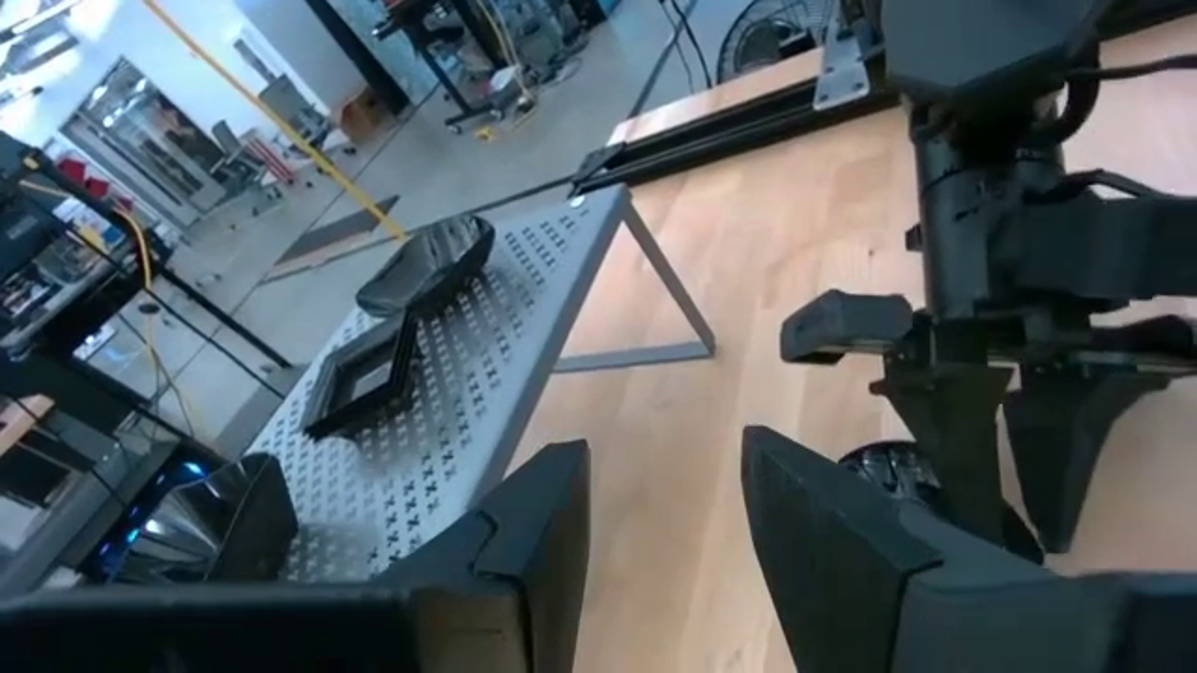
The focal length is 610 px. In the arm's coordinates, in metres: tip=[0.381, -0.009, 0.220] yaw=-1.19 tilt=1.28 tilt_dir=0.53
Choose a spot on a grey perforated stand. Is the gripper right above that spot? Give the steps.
Grey perforated stand: pixel (384, 486)
Where the gripper would land: below the image
Offset right in the image ≈ -0.163 m
Offset up in the image ≈ 0.100 m
Image right, in the arm's axes = (cos(yaw), sin(yaw)) = (cos(-1.19), sin(-1.19)) = (0.372, -0.928)
Image up, in the arm's axes = (-sin(yaw), cos(yaw)) = (0.928, 0.372)
Move = offset right * image right + offset up * image up = -0.163 * (0.372, -0.928) + 0.100 * (0.928, 0.372) = (0.032, 0.188) m
Goal = tip + move = (0.381, -0.009) + (0.032, 0.188) = (0.413, 0.179) m
Distance to move = sqrt(0.032^2 + 0.188^2) = 0.191 m
Lined up (within 0.02 m)? 0.191 >= 0.02, so no
